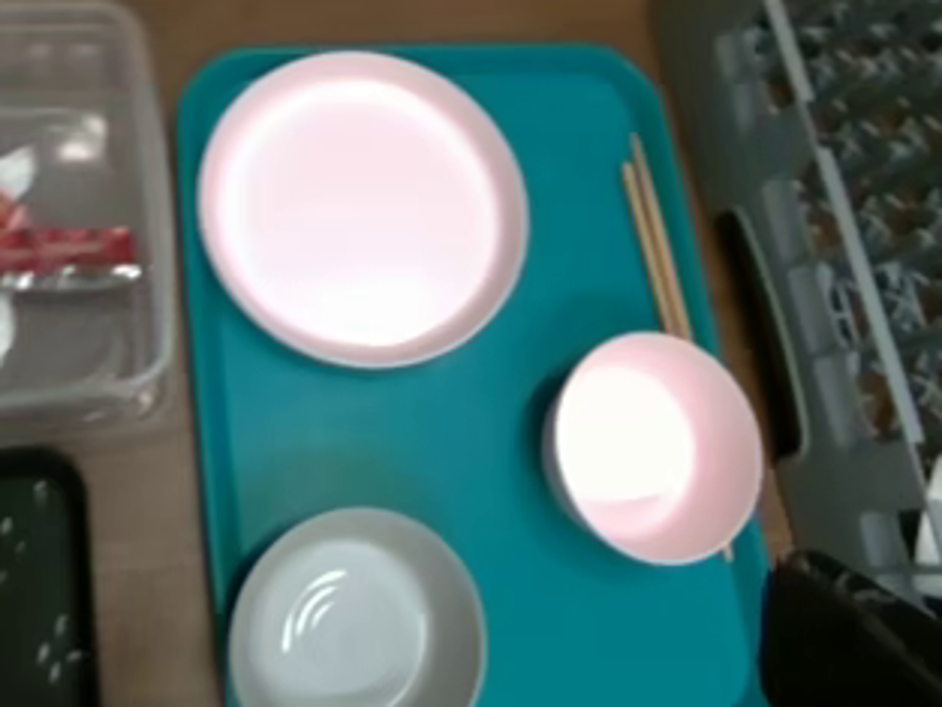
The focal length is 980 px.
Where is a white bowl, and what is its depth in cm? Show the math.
Location: (359, 612)
Opposite edges: (230, 645), (486, 645)
Span in the image = 486 - 230 = 256 px
Actual span: about 12.1 cm
Depth = focal length * actual span / span in the image = 980 * 12.1 / 256 = 46.3 cm
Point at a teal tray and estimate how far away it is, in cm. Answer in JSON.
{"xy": [621, 681], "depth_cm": 51.8}
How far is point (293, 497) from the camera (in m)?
0.508
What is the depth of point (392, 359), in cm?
52.8
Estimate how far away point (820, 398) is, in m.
0.545
